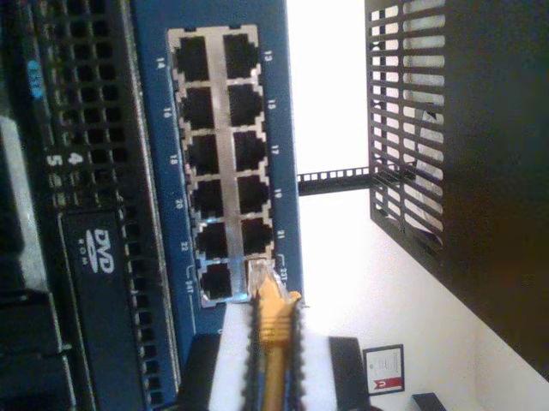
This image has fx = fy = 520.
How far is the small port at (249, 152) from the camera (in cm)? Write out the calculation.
Actual size ~ 1.2 cm
Endpoints: (248, 132), (251, 169)
Size in pixels = sqrt((251 - 248)**2 + (169 - 132)**2) = 37 px
Depth = focal length * actual size / size in pixels = 520 * 1.2 / 37 = 16.9 cm
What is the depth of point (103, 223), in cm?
15.0
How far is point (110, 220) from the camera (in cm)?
15.0
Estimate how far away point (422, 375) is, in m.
3.01
